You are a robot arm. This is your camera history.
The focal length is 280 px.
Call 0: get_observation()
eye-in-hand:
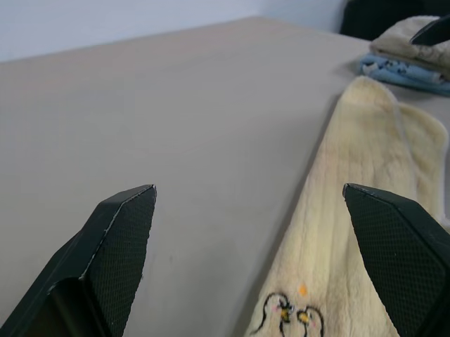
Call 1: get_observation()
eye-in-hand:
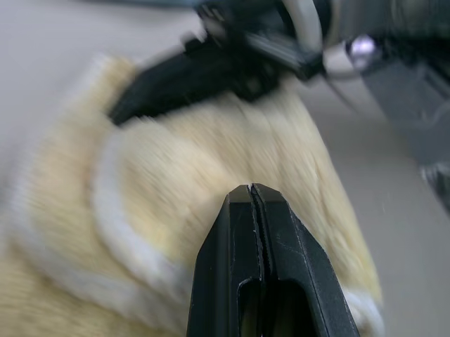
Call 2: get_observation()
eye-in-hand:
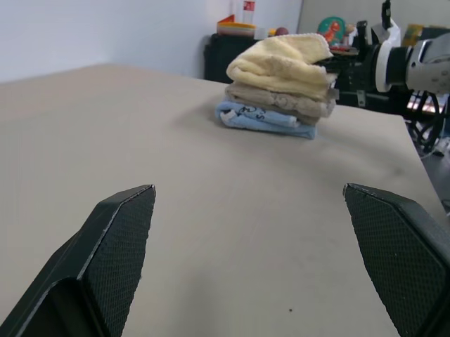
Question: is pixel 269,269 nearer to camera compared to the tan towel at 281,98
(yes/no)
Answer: yes

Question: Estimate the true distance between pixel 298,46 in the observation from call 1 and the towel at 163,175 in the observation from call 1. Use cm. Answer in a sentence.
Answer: In the real scene, pixel 298,46 in the observation from call 1 and the towel at 163,175 in the observation from call 1 are separated by 8.3 cm, point to point.

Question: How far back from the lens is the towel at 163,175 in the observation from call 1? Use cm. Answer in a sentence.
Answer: The z-distance from the camera to the towel at 163,175 in the observation from call 1 is 9.0 cm.

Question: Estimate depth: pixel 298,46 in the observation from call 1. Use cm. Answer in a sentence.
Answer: Pixel 298,46 in the observation from call 1 sits 12.1 cm from the camera.

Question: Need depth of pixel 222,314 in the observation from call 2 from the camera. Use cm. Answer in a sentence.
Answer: Seen from the camera, pixel 222,314 in the observation from call 2 lies at a depth of 16.7 cm.

